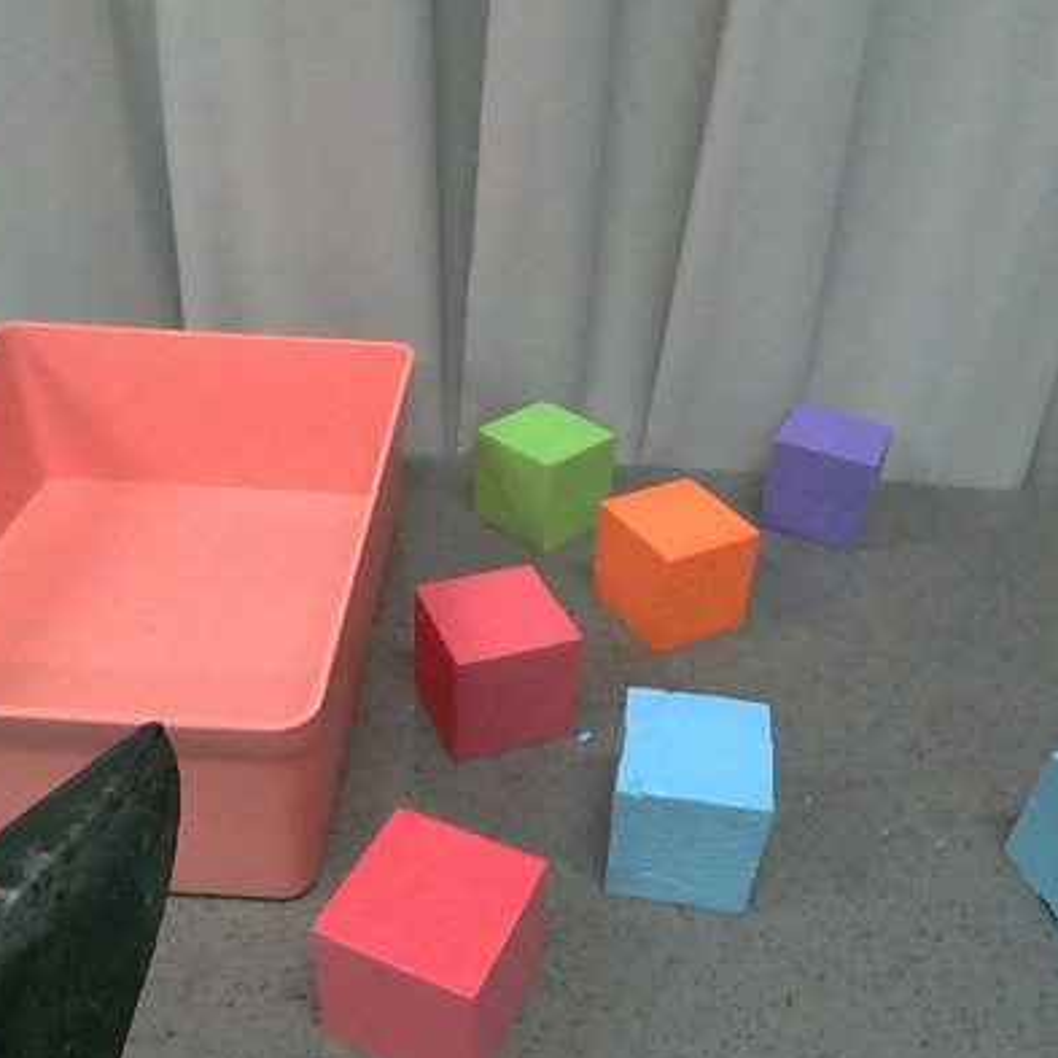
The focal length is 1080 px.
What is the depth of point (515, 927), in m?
0.356
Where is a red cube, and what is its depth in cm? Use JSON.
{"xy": [496, 636], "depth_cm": 47.5}
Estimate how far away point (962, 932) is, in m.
0.432
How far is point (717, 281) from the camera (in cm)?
67.2
